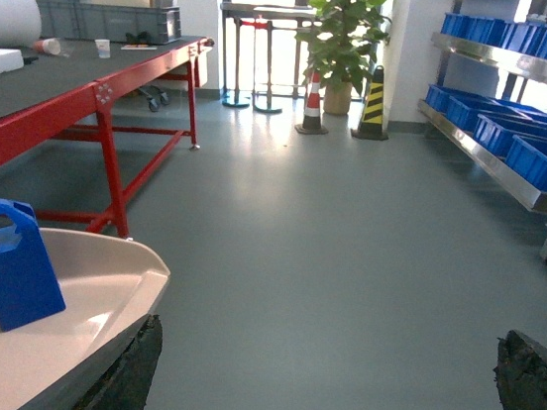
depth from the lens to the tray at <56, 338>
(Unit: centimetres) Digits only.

28.9

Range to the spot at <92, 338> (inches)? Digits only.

11.3

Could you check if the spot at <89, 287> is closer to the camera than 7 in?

no

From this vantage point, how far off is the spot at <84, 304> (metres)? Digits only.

0.318

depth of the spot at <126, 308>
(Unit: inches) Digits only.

12.0

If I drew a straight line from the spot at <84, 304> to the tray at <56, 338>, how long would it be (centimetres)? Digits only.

3.5

